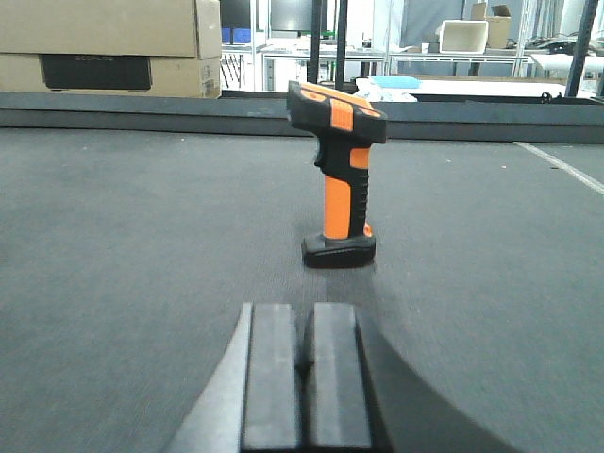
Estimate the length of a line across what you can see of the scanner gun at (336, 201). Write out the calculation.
Actual span ≈ 17.8 cm
Endpoints: (336, 90), (336, 266)
Span in the image = 266 − 90 = 176 px
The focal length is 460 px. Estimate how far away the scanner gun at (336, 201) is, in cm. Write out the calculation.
Depth = focal length × actual span ÷ span in the image = 460 × 17.8 ÷ 176 = 46.5 cm
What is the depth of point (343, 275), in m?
0.47
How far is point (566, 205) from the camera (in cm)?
66.4
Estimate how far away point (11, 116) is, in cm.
107.3
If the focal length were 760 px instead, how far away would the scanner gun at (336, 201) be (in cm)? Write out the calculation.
Depth = focal length × actual span ÷ span in the image = 760 × 17.8 ÷ 176 = 76.9 cm
